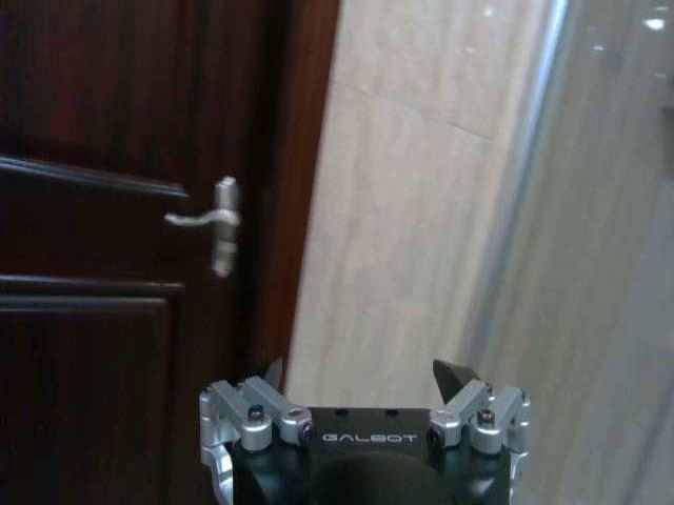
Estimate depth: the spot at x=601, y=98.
72.3 cm.
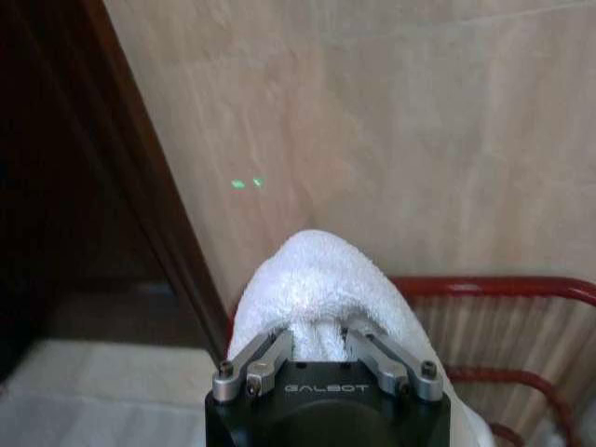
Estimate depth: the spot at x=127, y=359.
82.2 cm.
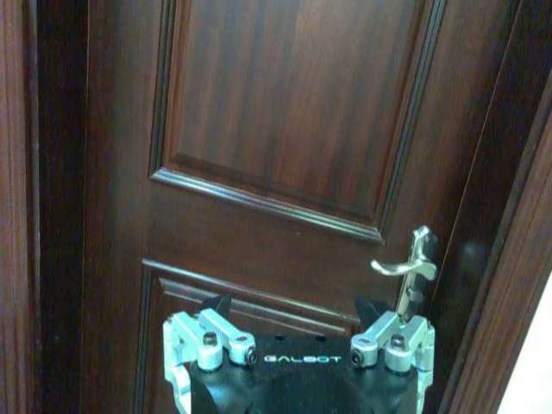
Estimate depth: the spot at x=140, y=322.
58.3 cm.
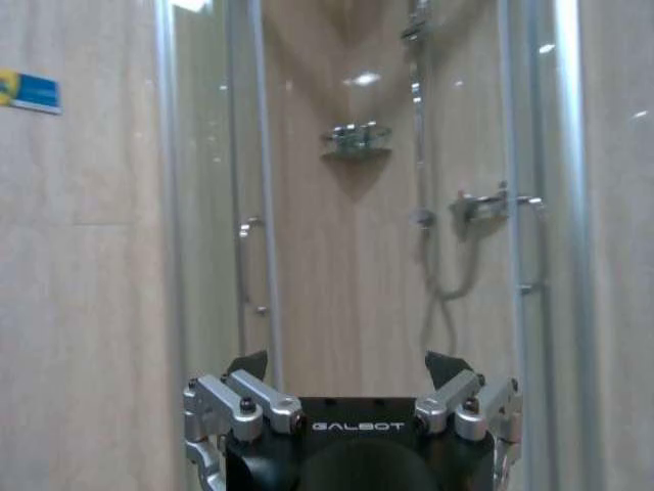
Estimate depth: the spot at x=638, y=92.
85.8 cm.
